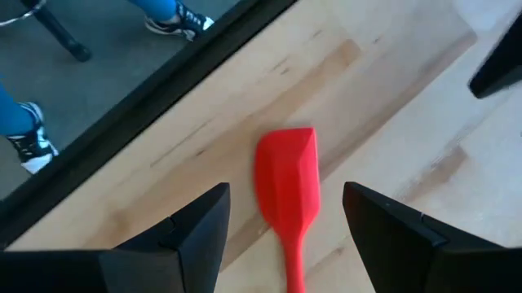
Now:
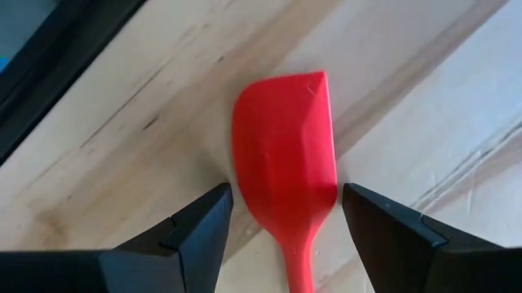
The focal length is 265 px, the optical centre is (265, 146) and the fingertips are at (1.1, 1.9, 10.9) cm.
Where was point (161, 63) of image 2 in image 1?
[211, 113]
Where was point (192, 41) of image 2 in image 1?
[233, 103]
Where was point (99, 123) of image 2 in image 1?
[165, 150]
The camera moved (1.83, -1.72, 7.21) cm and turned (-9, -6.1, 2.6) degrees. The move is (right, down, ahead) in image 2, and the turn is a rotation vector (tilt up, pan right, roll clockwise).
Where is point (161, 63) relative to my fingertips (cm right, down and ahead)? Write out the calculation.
In image 1: (211, 113)
Lens distortion: small
With the camera's turn undone = (211, 113) rotated by (9, 6.1, -2.6) degrees = (236, 72)
Parallax in x = 236 - 161 = 75 px
Pixels from centre = 236 - 265 = -29 px
Depth = (focal length × move right - pixels from centre × move ahead) / parallax = (265 × 1.83 - (-29) × 7.21) / 75 = (484.95 - (-209.09)) / 75 = 694.04 / 75 = 9.3 cm
Right of the camera = (x - centre x) × depth / focal length = (161 - 265) × 9.3 / 265 = -3.6 cm
Down from the camera = (y - centre y) × depth / focal length = (63 - 146) × 9.3 / 265 = -2.9 cm
From the fingertips = (right, down, depth) - fingertips = (-3.6, -2.9, 9.3) - (1.1, 1.9, 10.9) = (-4.7, -4.8, -1.6) cm
Would the fingertips close on that exact spot? no
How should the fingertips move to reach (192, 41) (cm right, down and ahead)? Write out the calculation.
In image 1: (233, 103)
Lens distortion: small
With the camera's turn undone = (233, 103) rotated by (9, 6.1, -2.6) degrees = (258, 60)
Parallax in x = 258 - 192 = 66 px
Pixels from centre = 258 - 265 = -7 px
Depth = (focal length × move right - pixels from centre × move ahead) / parallax = (265 × 1.83 - (-7) × 7.21) / 66 = (484.95 - (-50.47)) / 66 = 535.42 / 66 = 8.1 cm
Right of the camera = (x - centre x) × depth / focal length = (192 - 265) × 8.1 / 265 = -2.2 cm
Down from the camera = (y - centre y) × depth / focal length = (41 - 146) × 8.1 / 265 = -3.2 cm
From the fingertips = (right, down, depth) - fingertips = (-2.2, -3.2, 8.1) - (1.1, 1.9, 10.9) = (-3.3, -5.1, -2.8) cm
Would the fingertips close on that exact spot? no
